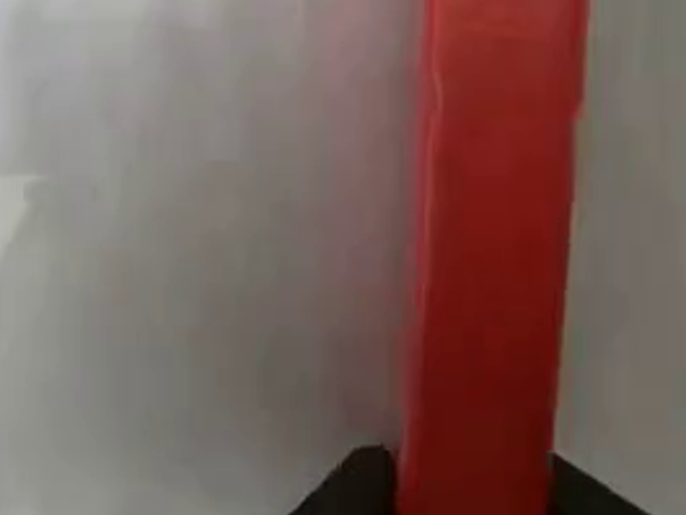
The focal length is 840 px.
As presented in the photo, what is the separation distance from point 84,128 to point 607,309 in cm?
7.5

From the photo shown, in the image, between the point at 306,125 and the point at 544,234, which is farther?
the point at 306,125

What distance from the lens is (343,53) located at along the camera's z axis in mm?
106

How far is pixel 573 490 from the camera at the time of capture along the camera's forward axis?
0.284ft

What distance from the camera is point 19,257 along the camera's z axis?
0.100m

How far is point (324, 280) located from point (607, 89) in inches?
1.82

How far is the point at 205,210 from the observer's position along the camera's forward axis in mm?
105

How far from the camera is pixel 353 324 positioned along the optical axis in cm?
11.1

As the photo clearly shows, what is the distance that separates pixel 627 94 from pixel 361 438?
0.059 meters

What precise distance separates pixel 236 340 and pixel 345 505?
0.105ft

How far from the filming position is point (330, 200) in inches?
4.26

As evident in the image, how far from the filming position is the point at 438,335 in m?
0.079

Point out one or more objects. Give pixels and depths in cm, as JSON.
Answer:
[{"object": "red block", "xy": [495, 234], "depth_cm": 7.9}]

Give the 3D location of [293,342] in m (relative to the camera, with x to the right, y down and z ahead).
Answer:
(-0.006, 0.011, 0.110)

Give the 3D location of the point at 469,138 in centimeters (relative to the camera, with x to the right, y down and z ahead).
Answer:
(1.2, -1.1, 7.8)

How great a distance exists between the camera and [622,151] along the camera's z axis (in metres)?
0.118

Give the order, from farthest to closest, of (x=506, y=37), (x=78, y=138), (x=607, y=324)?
(x=607, y=324) > (x=78, y=138) > (x=506, y=37)

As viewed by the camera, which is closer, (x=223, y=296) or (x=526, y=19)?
(x=526, y=19)
